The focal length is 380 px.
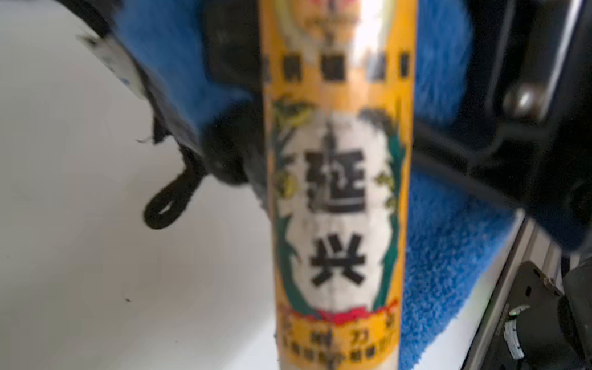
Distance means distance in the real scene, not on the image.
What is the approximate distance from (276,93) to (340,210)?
1.6cm

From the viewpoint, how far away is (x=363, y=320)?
0.05m

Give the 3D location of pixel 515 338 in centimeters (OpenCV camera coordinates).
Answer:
(21.9, 14.3, 34.8)

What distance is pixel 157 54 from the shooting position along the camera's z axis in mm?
86

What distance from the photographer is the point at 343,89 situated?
0.05 meters

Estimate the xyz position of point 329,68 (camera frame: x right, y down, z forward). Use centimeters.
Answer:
(0.4, -1.3, 4.7)

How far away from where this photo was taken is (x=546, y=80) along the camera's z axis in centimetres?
6.7

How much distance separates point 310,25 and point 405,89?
0.01 meters

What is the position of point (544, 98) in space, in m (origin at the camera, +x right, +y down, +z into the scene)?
(0.046, -0.015, 0.068)

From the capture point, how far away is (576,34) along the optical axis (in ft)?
0.21

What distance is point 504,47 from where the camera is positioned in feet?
0.23

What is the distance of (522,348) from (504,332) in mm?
21

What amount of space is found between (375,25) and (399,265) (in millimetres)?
30

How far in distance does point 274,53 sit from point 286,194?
1.7 centimetres

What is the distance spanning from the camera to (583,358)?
0.990ft

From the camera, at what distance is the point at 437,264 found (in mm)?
96

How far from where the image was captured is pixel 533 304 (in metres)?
0.39

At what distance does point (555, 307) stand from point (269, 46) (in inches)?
15.40
